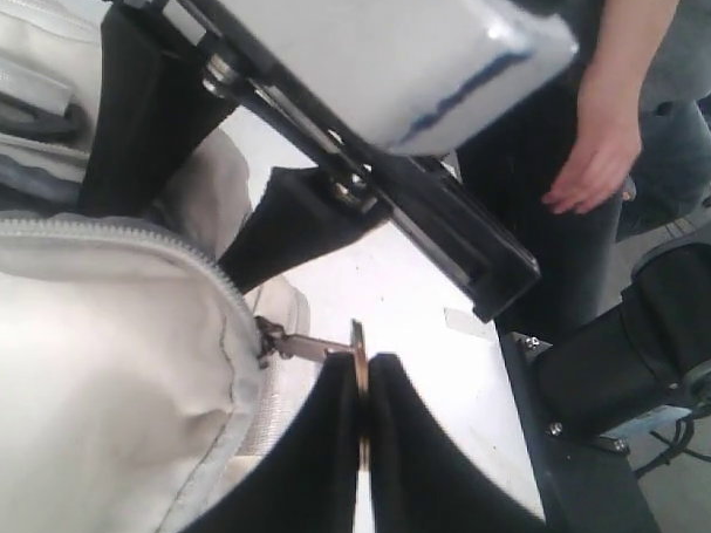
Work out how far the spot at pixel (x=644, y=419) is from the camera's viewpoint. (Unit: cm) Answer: Approximately 42.8cm
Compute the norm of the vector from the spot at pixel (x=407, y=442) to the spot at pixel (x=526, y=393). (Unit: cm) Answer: Approximately 39.5cm
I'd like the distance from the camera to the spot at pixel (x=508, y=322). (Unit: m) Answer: Approximately 0.501m
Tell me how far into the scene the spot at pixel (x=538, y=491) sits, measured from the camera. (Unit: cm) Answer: Approximately 41.0cm
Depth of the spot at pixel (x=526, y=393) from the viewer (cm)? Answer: Approximately 45.2cm
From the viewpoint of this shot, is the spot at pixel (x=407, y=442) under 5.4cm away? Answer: No
